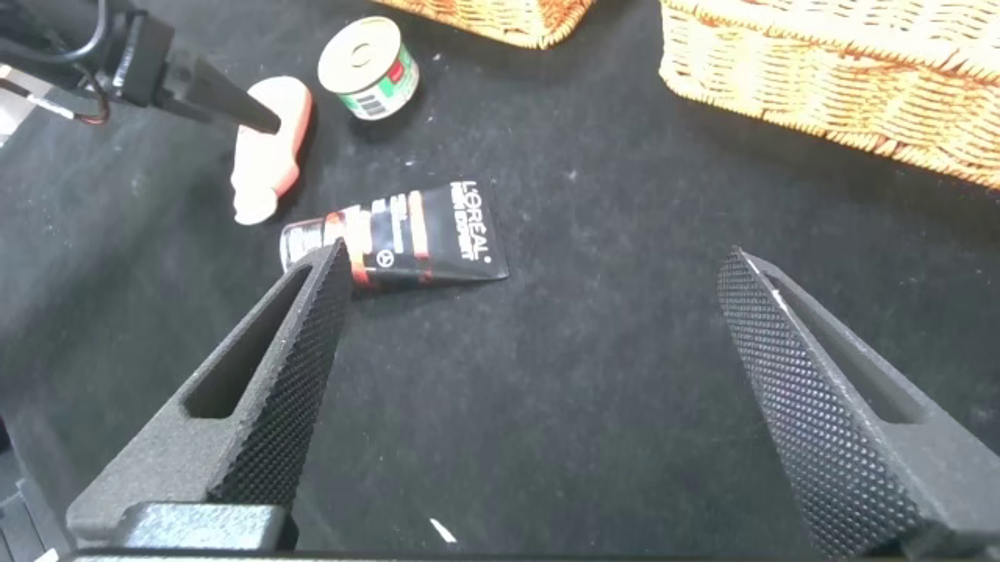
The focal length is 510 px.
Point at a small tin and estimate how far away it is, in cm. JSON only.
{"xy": [369, 72], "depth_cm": 35.0}
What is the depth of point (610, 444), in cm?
24.9
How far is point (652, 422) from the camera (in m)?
0.245
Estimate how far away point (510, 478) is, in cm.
26.1
